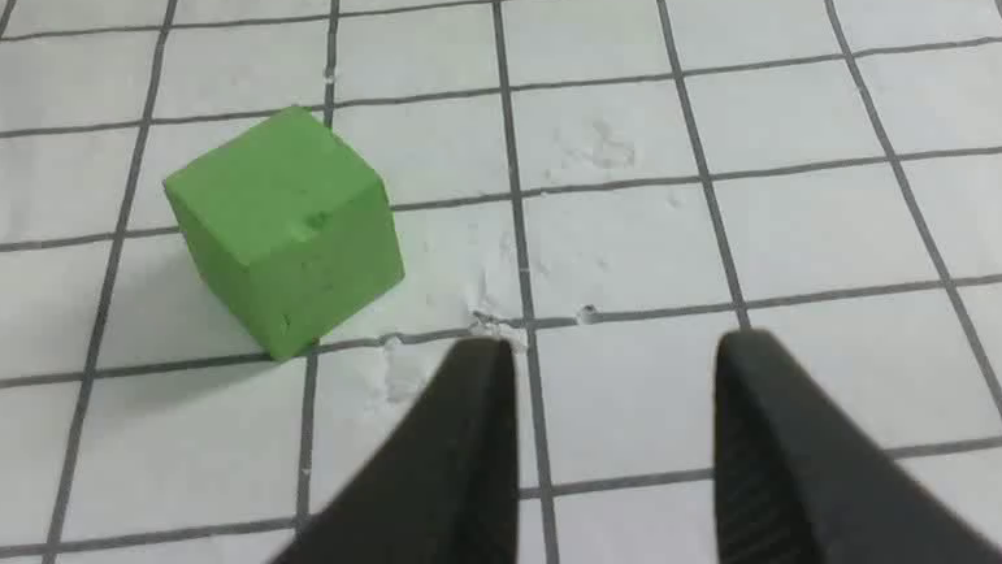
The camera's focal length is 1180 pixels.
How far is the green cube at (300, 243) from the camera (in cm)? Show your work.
True span ≈ 4.6 cm
Opposite edges: (235, 139), (347, 317)
Span in pixels = √((347 − 235)² + (317 − 139)²) = 210 px
Distance from the camera = focal length × true span / span in pixels = 1180 × 4.6 / 210 = 25.8 cm
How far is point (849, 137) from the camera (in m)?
0.30
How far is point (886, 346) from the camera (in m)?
0.25
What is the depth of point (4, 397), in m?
0.25
